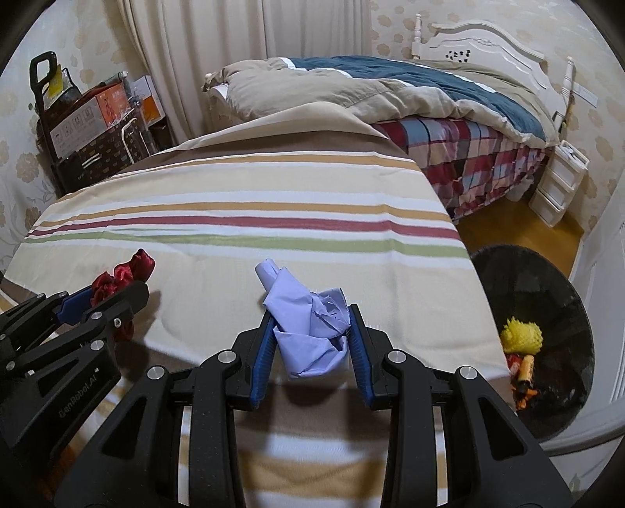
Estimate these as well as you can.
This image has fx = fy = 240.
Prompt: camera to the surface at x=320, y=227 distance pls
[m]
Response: Roughly 0.186 meters.

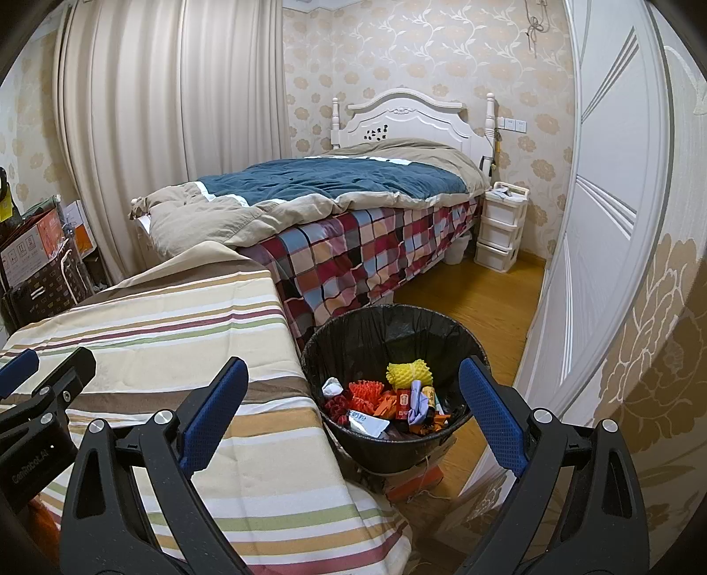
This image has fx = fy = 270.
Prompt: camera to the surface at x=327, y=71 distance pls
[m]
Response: Roughly 2.176 meters.

